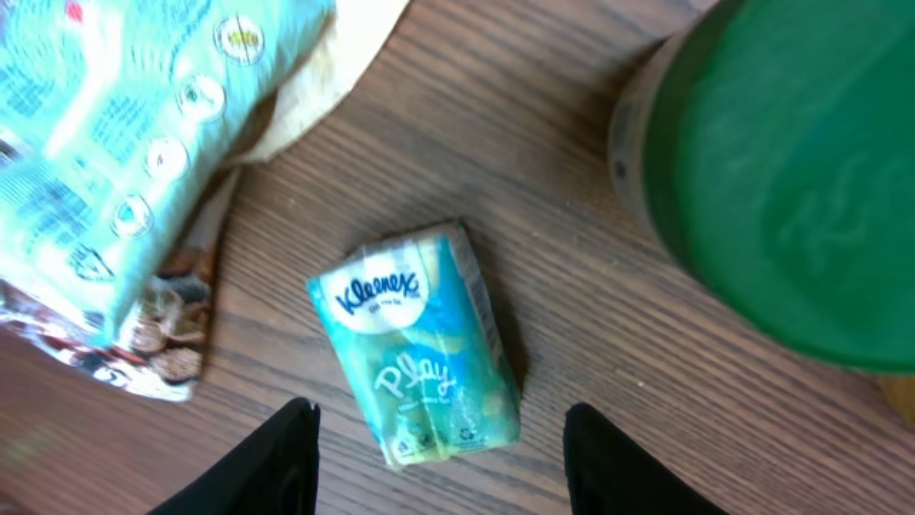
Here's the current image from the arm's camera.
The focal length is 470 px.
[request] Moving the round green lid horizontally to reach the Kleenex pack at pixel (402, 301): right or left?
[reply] Left
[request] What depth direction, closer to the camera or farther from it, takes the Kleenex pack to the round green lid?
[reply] Closer
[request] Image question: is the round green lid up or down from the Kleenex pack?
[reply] Up
